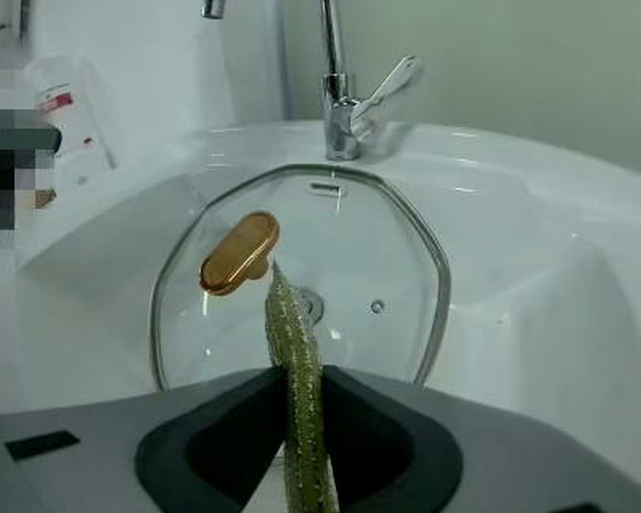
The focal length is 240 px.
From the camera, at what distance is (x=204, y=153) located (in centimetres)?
45.8

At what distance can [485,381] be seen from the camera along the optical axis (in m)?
0.201

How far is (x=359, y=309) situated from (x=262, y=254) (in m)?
0.166

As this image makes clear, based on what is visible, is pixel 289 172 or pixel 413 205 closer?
pixel 413 205

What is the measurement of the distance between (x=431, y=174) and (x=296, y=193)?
0.170 metres

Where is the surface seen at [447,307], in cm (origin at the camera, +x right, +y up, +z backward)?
(9.8, -4.0, -17.5)

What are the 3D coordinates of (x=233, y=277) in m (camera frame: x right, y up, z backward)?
(-0.061, -0.015, -0.163)

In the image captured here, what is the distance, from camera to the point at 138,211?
34.2 centimetres

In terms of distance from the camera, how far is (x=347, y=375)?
0.096m

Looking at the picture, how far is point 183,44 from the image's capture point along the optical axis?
1.215 ft

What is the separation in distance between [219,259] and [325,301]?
0.171 metres

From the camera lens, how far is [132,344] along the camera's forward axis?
23.6cm

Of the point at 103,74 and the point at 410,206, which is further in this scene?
the point at 103,74

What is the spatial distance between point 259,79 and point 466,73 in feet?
1.331

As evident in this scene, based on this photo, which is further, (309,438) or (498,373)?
(498,373)

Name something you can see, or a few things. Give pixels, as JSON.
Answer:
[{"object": "glass pot lid", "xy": [383, 275]}]

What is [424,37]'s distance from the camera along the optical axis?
0.311 m

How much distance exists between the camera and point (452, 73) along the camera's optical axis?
327 mm
